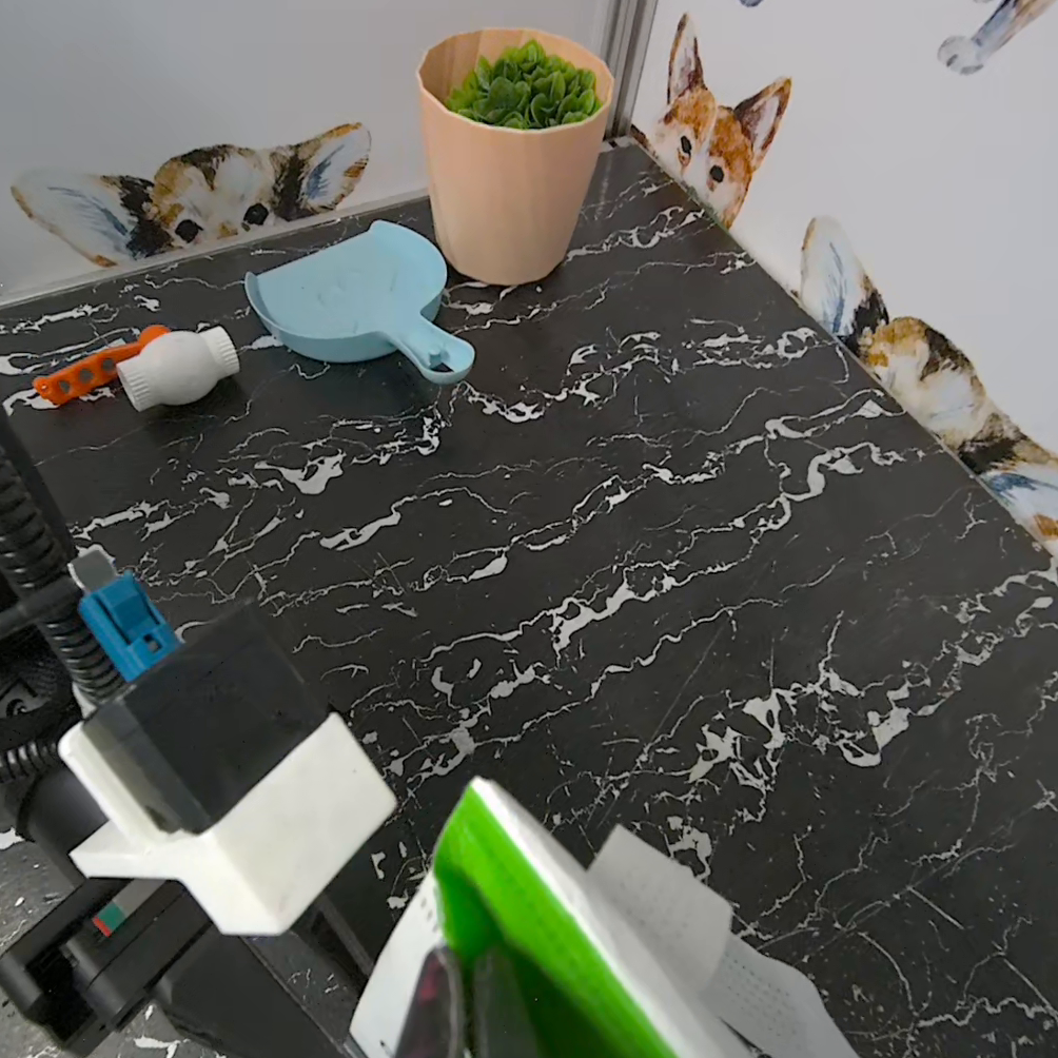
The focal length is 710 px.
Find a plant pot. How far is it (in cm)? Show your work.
Position in the image: (507, 182)
Opposite edges: (426, 161), (600, 150)
Size in the image = √((600 - 426)² + (161 - 150)²) = 174 px
Actual size ≈ 12.0 cm
Distance from the camera = focal length × actual size / size in the image = 710 × 12.0 / 174 = 49.0 cm
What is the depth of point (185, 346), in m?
0.46
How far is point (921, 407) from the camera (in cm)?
53.1
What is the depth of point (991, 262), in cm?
45.8
